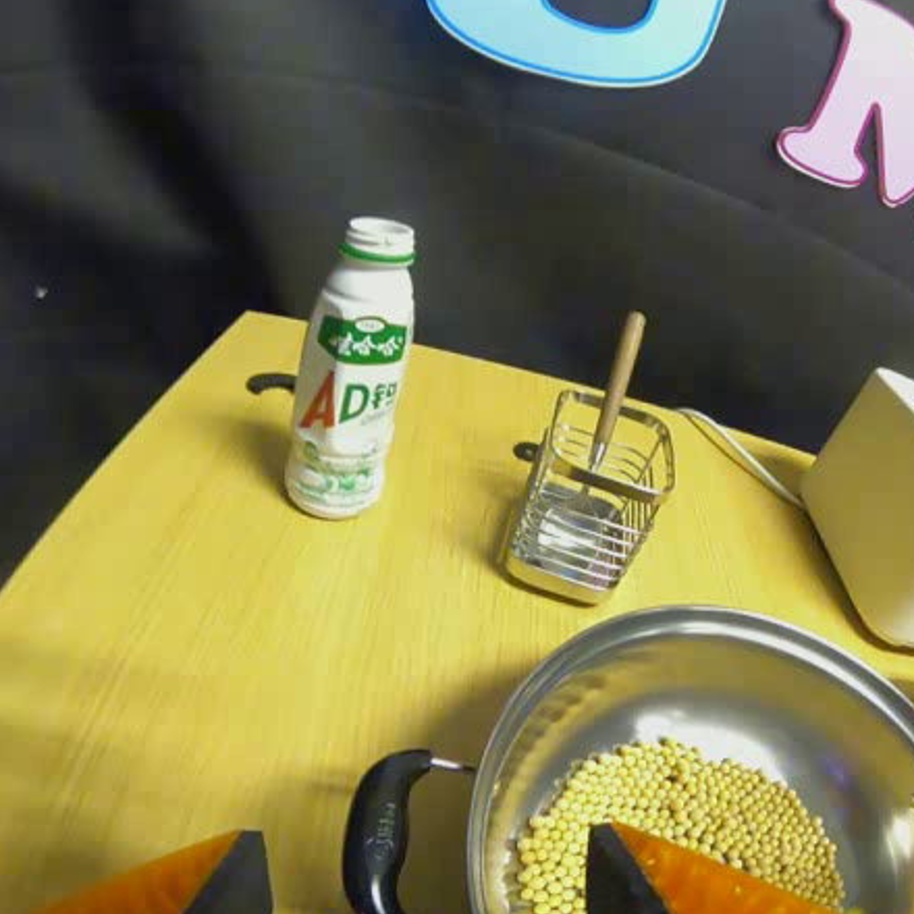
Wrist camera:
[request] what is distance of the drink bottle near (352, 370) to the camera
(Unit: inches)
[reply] 13.7 in
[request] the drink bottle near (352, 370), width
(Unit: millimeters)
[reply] 58 mm
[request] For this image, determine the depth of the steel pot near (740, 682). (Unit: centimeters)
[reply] 31.1 cm
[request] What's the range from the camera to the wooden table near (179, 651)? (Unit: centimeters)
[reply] 30.5 cm
